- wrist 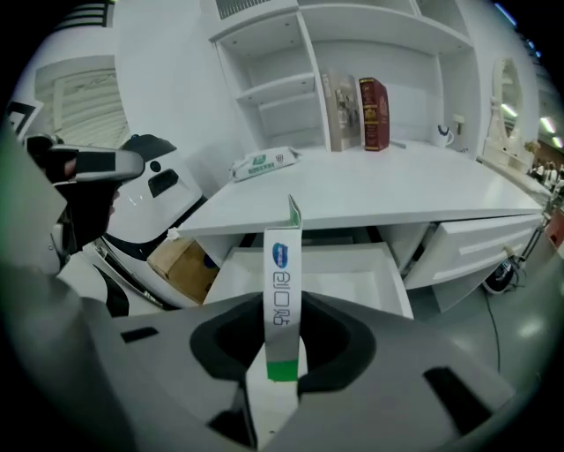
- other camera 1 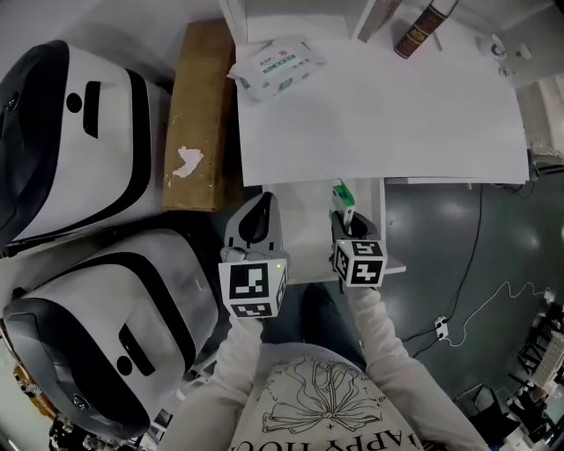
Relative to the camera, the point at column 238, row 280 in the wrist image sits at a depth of 28.4 cm.
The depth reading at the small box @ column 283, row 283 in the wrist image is 8.8 cm.
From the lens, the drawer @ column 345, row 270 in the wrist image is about 27.1 cm away.
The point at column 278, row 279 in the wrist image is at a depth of 8.9 cm.
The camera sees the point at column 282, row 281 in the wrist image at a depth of 8.8 cm.
